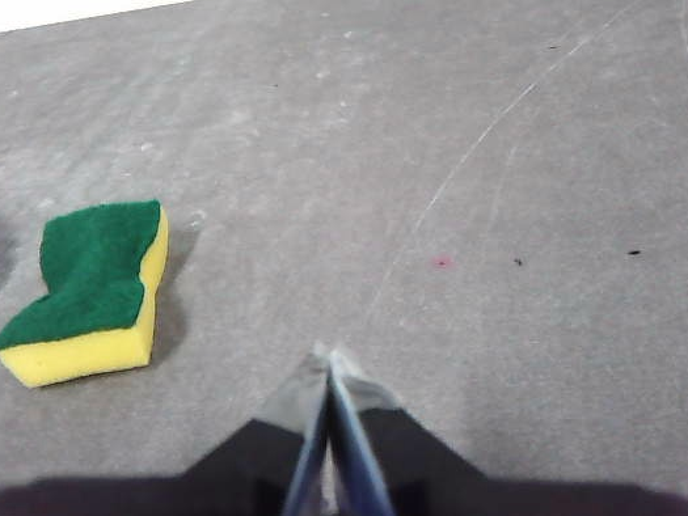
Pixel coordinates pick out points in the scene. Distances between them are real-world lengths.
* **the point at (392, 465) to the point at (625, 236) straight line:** 0.254 m
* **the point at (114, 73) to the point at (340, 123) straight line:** 0.292 m
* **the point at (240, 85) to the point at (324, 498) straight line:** 0.398 m
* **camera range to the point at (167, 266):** 0.342 m
